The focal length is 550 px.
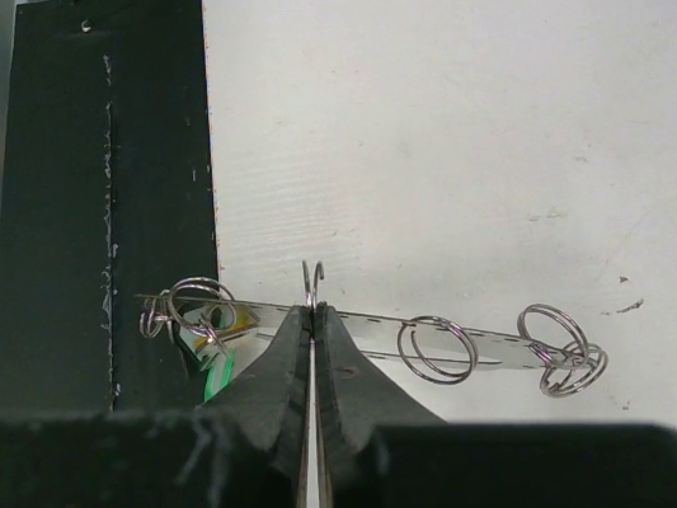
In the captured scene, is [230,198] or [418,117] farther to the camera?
[418,117]

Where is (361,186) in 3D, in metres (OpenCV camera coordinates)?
(0.014, -0.041, 0.335)

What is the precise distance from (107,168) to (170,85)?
0.069m

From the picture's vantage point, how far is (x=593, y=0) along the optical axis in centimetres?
38.5

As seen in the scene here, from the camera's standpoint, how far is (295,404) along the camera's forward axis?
0.274 feet

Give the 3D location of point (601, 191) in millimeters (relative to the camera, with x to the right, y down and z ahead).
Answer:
(161, -39, 341)

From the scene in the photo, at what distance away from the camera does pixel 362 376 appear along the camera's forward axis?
9.5cm

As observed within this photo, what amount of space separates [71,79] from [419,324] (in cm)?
27.1

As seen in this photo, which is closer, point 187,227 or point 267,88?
point 187,227

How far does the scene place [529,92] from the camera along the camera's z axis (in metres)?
0.360

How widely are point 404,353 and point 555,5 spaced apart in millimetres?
266

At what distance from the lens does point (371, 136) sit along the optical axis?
34.6cm

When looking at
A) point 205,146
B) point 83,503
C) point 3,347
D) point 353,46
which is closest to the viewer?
point 83,503

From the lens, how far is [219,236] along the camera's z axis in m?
0.322

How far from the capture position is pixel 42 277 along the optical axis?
12.21 inches

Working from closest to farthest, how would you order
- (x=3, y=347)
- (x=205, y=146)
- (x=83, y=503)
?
(x=83, y=503), (x=3, y=347), (x=205, y=146)

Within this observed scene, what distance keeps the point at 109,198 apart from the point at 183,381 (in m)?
0.120

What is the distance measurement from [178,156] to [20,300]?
0.124m

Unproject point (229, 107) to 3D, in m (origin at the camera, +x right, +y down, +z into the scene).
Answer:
(-0.070, -0.094, 0.348)

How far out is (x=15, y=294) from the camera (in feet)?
1.005

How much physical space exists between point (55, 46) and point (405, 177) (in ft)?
0.816

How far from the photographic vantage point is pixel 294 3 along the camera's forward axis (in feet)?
1.229

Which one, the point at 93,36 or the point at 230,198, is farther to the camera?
the point at 93,36
